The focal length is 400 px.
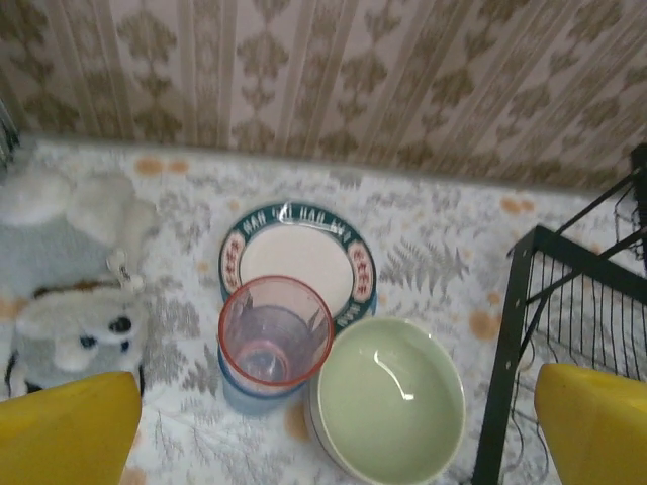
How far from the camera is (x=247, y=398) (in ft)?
1.046

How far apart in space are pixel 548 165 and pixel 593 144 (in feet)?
0.264

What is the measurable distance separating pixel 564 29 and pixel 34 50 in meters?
0.684

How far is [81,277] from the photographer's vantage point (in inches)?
14.74

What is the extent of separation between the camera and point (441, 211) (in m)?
0.668

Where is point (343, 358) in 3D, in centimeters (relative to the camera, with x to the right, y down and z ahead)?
(1.7, 11.8, 40.4)

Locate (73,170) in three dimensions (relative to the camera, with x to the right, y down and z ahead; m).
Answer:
(-0.350, -0.101, 0.539)

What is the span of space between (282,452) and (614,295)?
0.603 metres

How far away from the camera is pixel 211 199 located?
0.567 meters

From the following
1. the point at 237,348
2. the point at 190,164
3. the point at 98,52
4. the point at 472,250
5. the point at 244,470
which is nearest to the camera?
the point at 237,348

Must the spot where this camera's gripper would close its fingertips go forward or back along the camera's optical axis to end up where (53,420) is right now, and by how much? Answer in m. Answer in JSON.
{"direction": "back", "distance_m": 0.024}

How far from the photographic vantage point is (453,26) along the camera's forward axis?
508 millimetres

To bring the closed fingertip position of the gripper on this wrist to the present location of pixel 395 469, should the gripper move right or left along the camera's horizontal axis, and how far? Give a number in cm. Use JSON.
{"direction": "right", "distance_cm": 6.4}

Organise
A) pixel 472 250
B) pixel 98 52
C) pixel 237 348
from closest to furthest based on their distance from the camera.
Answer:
pixel 237 348 < pixel 98 52 < pixel 472 250

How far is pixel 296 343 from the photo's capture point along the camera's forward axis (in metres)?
0.345

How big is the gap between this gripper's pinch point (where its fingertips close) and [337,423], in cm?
34.8

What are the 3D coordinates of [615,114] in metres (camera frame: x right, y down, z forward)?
(0.492, -0.219, 0.665)

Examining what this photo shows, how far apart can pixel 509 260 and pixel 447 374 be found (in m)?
0.315

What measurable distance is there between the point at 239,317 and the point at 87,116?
0.449 meters

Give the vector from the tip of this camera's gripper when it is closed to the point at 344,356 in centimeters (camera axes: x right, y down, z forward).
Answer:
(1.6, 8.2, 31.0)

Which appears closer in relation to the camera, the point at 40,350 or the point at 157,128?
the point at 40,350

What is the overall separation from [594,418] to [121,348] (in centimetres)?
39.6

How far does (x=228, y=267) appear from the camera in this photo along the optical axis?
1.562ft

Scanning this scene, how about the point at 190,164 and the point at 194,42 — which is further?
the point at 190,164

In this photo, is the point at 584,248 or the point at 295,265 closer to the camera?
the point at 295,265

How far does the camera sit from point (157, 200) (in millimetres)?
545

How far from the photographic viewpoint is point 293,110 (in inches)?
23.46
